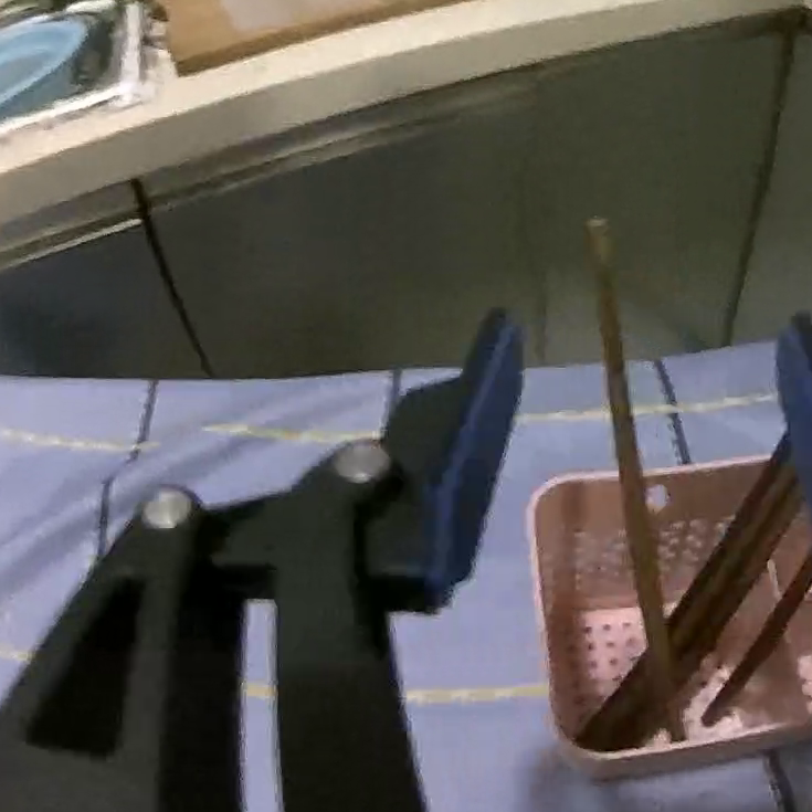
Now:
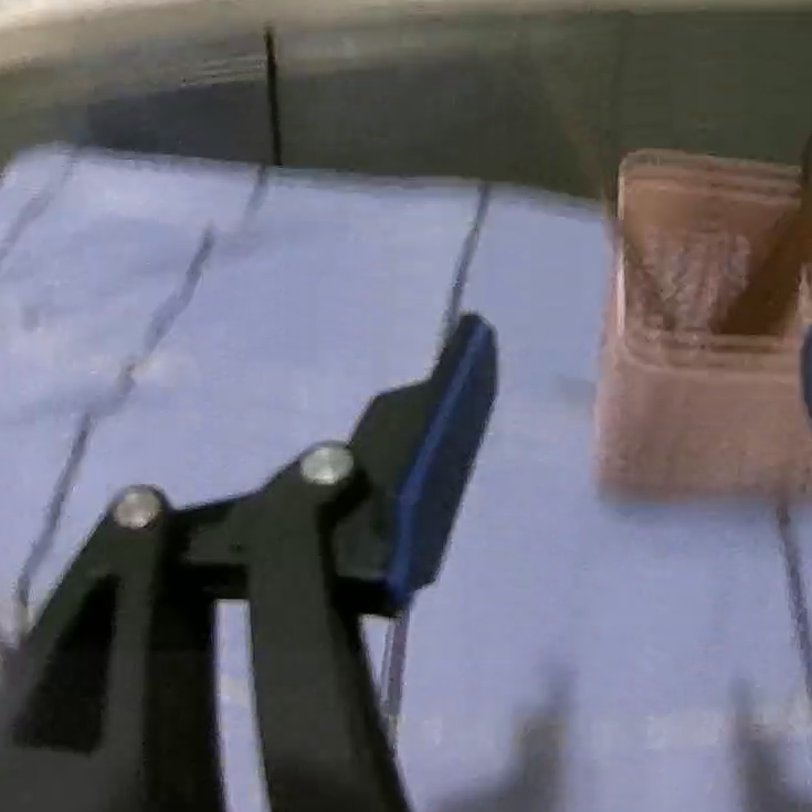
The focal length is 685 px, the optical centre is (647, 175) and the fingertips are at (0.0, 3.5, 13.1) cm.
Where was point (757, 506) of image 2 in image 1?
[745, 758]
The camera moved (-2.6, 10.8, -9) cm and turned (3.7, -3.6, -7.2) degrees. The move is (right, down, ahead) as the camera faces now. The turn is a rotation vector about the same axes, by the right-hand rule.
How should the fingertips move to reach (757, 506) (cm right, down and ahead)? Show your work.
Same point in image 1: (745, 758)
Lens distortion: too large to triangulate
Depth by eye ≈ 28.8 cm
Right of the camera ≈ 5.1 cm
Down from the camera ≈ 15.4 cm
Offset = (right, down, depth) - fingertips = (5.1, 15.4, 28.8) - (0.0, 3.5, 13.1) = (5.1, 11.9, 15.7) cm
Between the fingers? no
